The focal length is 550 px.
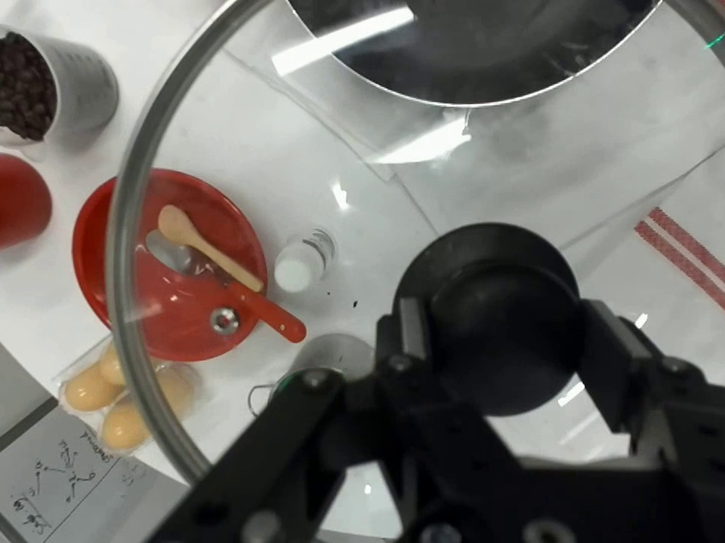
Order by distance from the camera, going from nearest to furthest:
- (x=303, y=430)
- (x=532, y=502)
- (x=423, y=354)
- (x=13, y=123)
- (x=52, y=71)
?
(x=532, y=502) < (x=303, y=430) < (x=423, y=354) < (x=52, y=71) < (x=13, y=123)

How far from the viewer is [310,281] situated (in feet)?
1.411

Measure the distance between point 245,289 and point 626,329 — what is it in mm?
355

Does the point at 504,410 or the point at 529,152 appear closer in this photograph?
the point at 504,410

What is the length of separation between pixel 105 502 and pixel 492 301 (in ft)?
3.804

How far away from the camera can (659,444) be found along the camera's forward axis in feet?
0.332

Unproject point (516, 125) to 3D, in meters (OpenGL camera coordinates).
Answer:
(0.120, 0.113, -0.422)

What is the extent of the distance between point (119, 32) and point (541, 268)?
0.440 meters

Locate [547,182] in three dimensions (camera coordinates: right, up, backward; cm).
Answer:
(14.7, 7.0, -43.0)

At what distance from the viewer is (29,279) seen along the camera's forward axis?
1.888ft

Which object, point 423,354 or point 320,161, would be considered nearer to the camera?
point 423,354

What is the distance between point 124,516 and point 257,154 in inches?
36.70

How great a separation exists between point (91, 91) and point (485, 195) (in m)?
0.324

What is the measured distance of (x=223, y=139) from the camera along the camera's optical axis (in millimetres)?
474

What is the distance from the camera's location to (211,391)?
0.552m

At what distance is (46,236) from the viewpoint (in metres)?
0.555

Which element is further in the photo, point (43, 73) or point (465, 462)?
point (43, 73)

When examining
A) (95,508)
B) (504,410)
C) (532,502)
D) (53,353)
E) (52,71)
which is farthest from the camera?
(95,508)

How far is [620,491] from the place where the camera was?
8.9cm

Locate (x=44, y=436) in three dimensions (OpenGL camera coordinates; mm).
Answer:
(-588, -306, -1067)

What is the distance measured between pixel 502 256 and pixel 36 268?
0.545 meters

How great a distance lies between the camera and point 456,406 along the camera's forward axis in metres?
0.102

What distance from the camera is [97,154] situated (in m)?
0.508
